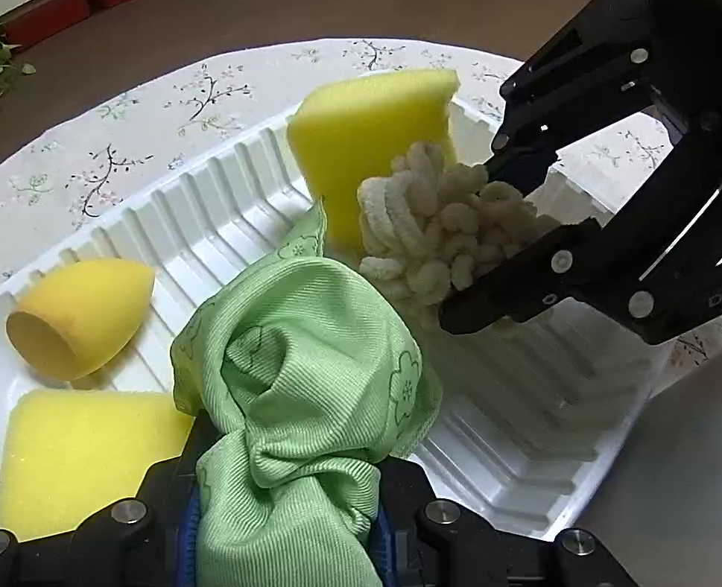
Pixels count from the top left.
Where in the image do you see the bunched green cloth, and how far from the camera (in inches)? (308, 384), 3 in
How far is pixel (343, 475) from me, looking through this camera? No need to be exact. 3 in
farther from camera: pixel (380, 126) than the white ribbed tray at (203, 210)? Return a boolean. false
How far away from the viewer does pixel (287, 88) sit? No need to be exact. 10 in
Checking: how far is the round floral desk at (48, 160) from my camera right now? No need to be exact. 8 in
